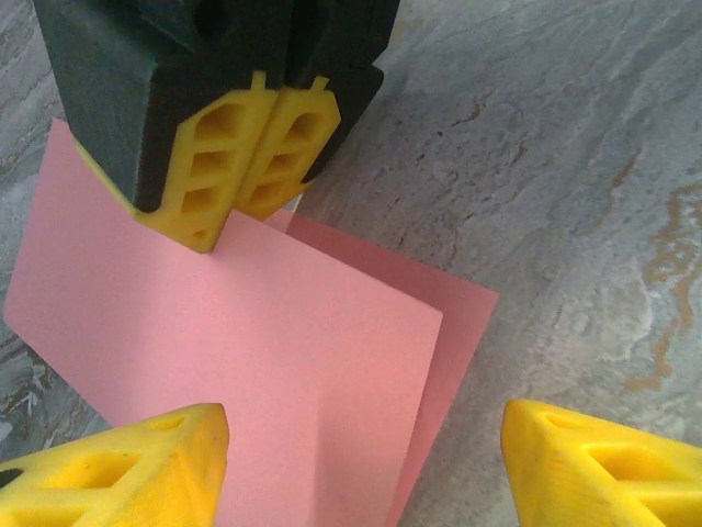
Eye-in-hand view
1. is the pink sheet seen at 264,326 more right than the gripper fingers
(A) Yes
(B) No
(B)
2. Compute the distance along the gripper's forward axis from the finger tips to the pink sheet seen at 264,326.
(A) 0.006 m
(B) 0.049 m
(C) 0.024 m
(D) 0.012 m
(C)
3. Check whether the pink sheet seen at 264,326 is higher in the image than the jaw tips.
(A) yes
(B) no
(A)
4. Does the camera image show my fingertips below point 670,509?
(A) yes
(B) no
(B)
